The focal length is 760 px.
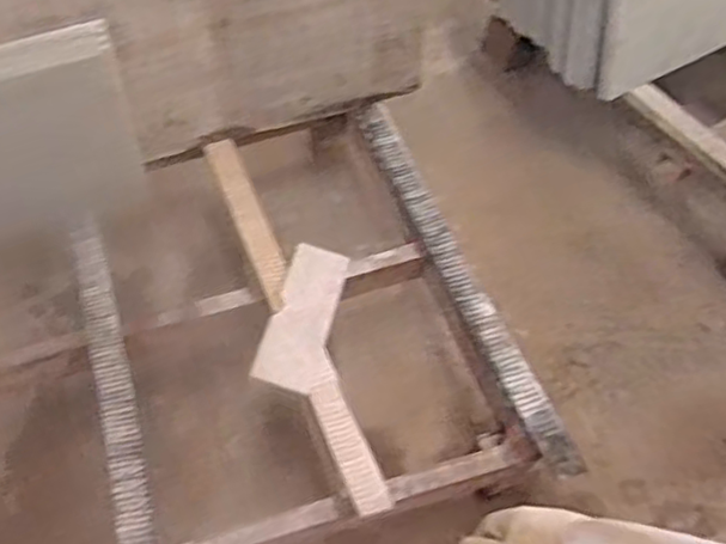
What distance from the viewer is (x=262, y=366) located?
1.247m

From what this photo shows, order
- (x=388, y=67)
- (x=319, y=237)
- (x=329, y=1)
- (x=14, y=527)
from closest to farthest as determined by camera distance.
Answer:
1. (x=14, y=527)
2. (x=329, y=1)
3. (x=388, y=67)
4. (x=319, y=237)

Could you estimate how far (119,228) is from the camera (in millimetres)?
1470

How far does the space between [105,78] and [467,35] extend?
1191 mm

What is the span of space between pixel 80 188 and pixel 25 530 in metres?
0.634

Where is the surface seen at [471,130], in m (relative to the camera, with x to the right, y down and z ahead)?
(0.248, -0.333, 1.889)

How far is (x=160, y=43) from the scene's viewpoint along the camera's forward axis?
1.332 metres

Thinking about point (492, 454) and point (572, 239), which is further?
point (572, 239)

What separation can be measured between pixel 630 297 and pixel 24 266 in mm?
1201

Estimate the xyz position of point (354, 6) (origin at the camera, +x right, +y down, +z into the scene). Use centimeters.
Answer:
(-2.3, -48.7, 144.1)

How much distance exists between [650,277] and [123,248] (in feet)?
3.471

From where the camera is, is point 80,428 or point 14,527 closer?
point 14,527

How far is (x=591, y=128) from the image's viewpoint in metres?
1.797

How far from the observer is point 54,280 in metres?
1.441

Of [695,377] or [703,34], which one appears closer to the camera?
[695,377]

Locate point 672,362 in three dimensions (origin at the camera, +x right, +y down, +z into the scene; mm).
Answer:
(570, 174, 1522)

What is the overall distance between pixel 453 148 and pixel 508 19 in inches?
11.93

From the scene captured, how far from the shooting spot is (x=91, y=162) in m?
1.388

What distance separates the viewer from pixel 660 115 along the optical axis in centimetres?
162.8

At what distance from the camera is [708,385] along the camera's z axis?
4.913ft

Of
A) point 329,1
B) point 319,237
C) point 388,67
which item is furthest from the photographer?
point 319,237

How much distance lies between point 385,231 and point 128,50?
26.76 inches

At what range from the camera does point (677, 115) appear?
5.321ft
